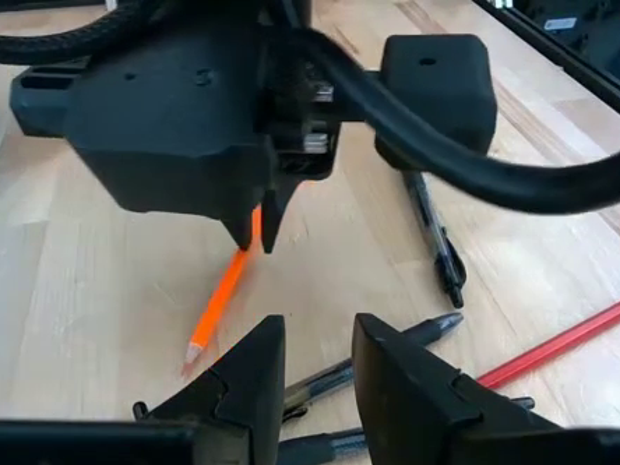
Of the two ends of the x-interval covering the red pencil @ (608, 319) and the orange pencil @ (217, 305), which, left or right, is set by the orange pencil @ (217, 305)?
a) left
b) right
a) left
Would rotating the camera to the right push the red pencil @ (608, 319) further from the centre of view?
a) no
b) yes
a) no
